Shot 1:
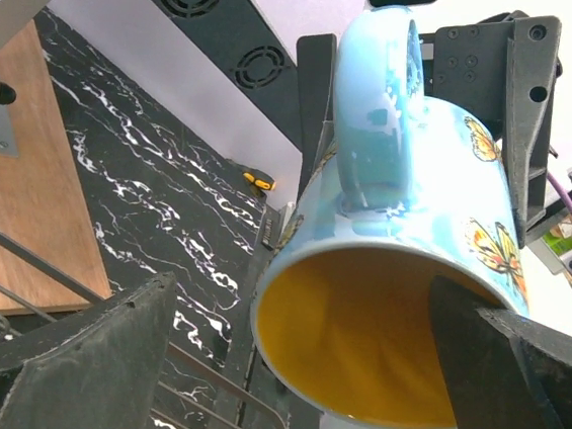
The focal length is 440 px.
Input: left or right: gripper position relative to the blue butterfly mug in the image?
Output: left
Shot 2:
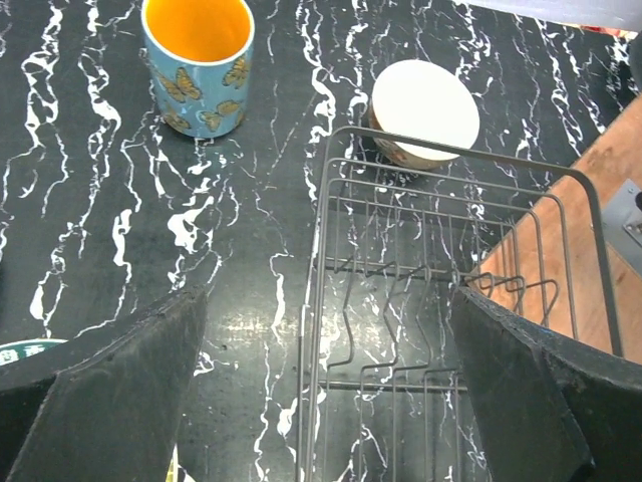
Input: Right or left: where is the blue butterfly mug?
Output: left
